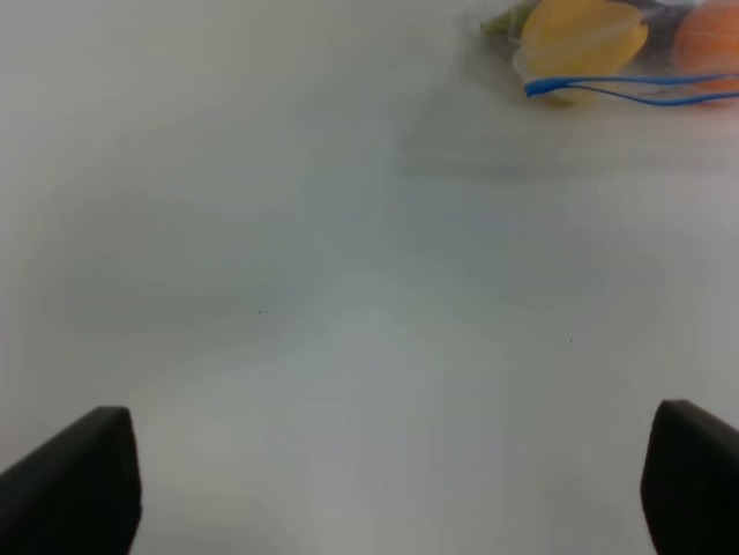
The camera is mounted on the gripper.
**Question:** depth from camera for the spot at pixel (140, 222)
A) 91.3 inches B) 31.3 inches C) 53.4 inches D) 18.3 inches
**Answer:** D)

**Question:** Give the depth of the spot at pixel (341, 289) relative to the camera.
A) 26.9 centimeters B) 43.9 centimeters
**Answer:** B)

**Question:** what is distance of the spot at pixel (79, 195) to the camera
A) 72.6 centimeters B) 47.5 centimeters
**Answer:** B)

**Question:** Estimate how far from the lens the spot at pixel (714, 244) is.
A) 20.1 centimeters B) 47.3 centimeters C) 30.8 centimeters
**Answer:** B)

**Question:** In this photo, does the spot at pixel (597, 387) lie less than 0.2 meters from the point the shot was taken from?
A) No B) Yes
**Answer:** A)

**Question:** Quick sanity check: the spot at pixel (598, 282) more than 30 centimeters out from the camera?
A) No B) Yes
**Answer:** B)

